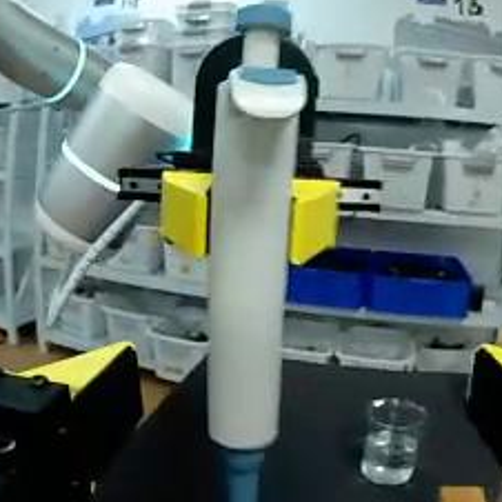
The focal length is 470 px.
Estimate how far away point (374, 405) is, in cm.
46.8
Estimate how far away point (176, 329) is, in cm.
205.2
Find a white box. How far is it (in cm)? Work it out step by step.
Pixel: (405, 167)
Edges: (365, 177), (427, 180)
Span in the image = sqrt((427 - 365)^2 + (180 - 177)^2) = 62 px
Physical span: about 24.1 cm
Distance from the camera = focal length * physical span / span in the image = 470 * 24.1 / 62 = 182.7 cm
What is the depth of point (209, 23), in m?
1.953
